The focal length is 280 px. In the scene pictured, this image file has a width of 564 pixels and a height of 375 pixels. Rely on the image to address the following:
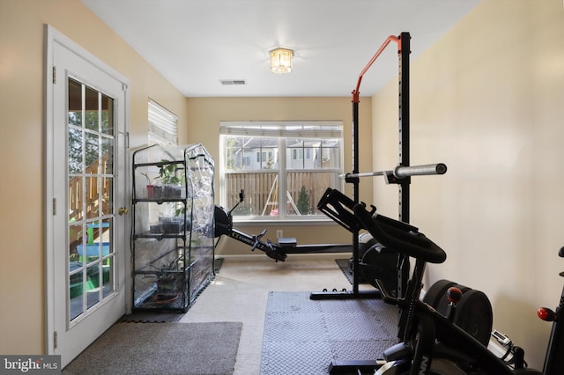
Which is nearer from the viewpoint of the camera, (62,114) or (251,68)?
(62,114)

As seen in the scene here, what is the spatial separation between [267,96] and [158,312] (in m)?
3.02

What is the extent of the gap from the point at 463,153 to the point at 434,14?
104cm

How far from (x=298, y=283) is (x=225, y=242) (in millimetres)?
1366

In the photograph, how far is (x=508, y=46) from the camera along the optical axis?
5.56 feet

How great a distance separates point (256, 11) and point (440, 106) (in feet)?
5.49

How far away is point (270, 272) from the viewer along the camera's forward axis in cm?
359

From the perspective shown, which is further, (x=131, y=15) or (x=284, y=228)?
(x=284, y=228)

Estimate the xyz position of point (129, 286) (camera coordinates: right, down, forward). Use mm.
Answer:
(-1356, 884, 2531)

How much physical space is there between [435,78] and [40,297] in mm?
3246

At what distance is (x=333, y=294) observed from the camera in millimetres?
2793

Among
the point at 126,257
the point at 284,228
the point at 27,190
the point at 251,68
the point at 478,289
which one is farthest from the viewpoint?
the point at 284,228

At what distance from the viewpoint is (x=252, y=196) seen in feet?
13.8

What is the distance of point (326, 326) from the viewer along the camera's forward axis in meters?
2.28

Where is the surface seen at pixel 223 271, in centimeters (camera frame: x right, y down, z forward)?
(-75, 107, 362)

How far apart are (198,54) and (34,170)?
1.73m

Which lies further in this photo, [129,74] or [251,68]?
[251,68]

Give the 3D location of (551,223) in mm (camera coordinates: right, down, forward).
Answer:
(1363, 181, 1437)

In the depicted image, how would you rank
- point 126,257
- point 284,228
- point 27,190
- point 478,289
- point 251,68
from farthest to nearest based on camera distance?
point 284,228, point 251,68, point 126,257, point 478,289, point 27,190

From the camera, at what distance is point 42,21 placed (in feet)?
5.28

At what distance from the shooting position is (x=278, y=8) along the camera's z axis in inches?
78.6

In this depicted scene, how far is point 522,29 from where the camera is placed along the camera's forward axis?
5.25ft

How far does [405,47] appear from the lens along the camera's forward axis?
5.67ft
